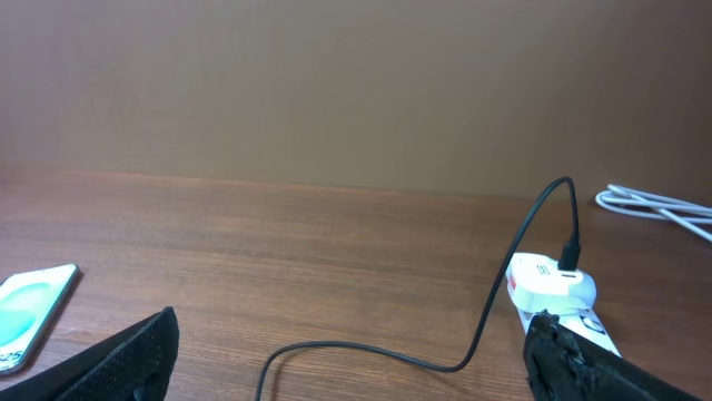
How much left-right adjustment before the fingers are lined up with the phone at pixel (33, 290)?
(A) left by 33.5 cm
(B) right by 33.5 cm
(A)
Along the gripper's forward direction, how far do the fingertips have left to the phone at pixel (33, 290)?
(A) 22.7 cm
(B) 11.6 cm
(C) 44.3 cm
(D) 5.9 cm
(A)
